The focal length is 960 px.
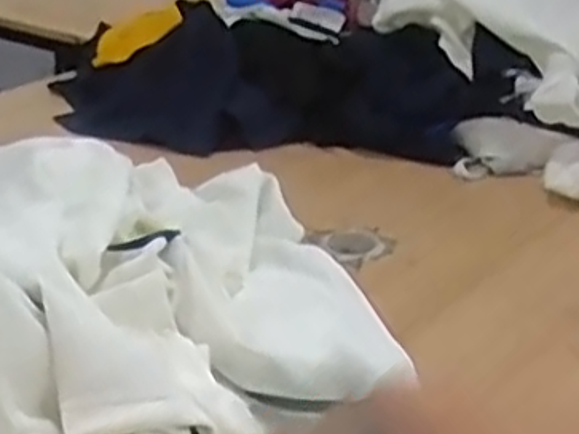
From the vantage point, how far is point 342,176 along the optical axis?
1.187 metres

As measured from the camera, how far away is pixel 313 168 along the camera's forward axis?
1197 millimetres

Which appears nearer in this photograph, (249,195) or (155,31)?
(249,195)

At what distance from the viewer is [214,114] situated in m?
1.210

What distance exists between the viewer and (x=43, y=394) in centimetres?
59.0

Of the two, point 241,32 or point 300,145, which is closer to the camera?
point 300,145

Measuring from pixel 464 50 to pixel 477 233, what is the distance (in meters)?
0.238

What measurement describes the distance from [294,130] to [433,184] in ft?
0.632

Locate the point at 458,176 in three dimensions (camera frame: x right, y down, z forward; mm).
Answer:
(200, -48, 1128)

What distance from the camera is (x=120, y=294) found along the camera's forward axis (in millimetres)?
725

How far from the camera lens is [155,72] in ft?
4.421

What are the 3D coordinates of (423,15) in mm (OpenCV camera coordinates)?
(173, -260, 1229)

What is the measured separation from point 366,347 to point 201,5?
2.317ft

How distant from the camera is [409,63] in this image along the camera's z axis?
1.220m

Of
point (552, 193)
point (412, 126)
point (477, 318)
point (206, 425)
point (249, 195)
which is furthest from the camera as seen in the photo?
point (412, 126)

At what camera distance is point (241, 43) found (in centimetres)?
132.8

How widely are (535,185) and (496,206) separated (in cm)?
5.2

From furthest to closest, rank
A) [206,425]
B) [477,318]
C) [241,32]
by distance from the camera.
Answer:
[241,32], [477,318], [206,425]

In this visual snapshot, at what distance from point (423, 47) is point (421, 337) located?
50.8 centimetres

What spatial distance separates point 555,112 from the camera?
1081 millimetres

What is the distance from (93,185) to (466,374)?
0.358 meters

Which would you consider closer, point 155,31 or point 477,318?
point 477,318

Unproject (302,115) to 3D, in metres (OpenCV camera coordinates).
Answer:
(0.016, -0.128, 1.203)
